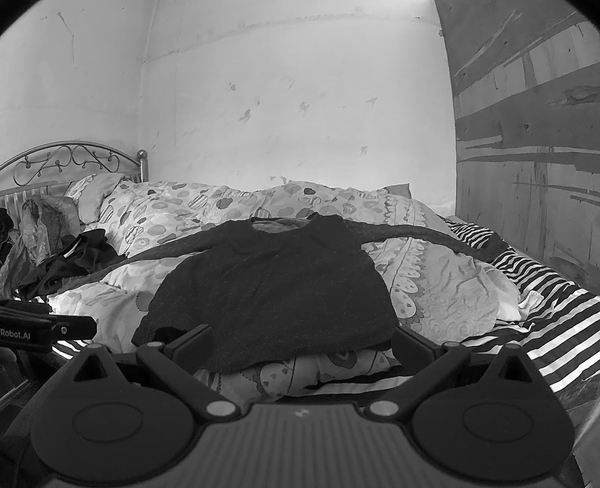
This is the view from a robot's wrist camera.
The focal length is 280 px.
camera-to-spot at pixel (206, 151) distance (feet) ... 6.0
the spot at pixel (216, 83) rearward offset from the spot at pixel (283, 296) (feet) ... 4.2
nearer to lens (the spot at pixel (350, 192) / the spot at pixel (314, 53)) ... spot at pixel (350, 192)
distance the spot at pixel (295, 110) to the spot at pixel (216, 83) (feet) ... 2.1
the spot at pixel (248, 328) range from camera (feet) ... 1.0
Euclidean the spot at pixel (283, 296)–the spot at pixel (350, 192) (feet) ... 2.4
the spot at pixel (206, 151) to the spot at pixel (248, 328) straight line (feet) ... 6.1
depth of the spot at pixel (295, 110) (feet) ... 5.3
